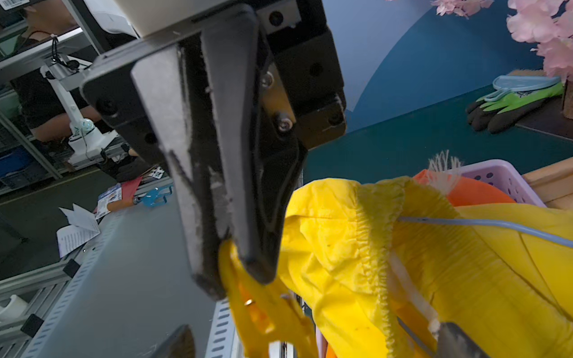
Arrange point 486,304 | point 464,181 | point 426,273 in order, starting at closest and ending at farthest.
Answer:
point 486,304, point 426,273, point 464,181

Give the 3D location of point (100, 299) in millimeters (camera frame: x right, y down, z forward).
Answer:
(-359, 219, 624)

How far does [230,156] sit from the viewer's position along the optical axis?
9.4cm

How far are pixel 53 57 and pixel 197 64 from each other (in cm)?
90.5

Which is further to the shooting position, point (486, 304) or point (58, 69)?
point (58, 69)

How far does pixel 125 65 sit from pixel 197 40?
0.03 meters

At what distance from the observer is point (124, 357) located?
19.53 inches

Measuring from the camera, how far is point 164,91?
113 mm

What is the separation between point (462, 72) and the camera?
26.65 inches

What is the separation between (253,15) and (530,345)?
20.5 centimetres

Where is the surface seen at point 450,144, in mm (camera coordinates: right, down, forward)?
(324, -63, 570)

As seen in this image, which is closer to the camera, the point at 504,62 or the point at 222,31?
the point at 222,31

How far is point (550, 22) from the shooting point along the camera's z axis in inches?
10.02

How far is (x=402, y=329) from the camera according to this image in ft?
0.65

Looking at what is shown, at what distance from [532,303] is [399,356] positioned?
0.08 m

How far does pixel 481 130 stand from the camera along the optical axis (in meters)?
0.57

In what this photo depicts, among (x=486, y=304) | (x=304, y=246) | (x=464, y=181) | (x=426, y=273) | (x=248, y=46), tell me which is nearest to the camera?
(x=248, y=46)

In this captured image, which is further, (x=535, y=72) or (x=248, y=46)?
(x=535, y=72)

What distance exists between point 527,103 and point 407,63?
0.25 m

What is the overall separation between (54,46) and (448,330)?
984mm

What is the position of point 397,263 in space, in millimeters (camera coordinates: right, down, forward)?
(86, 60, 226)

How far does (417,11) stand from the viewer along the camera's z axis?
2.038 ft

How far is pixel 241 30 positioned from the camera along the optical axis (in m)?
0.10
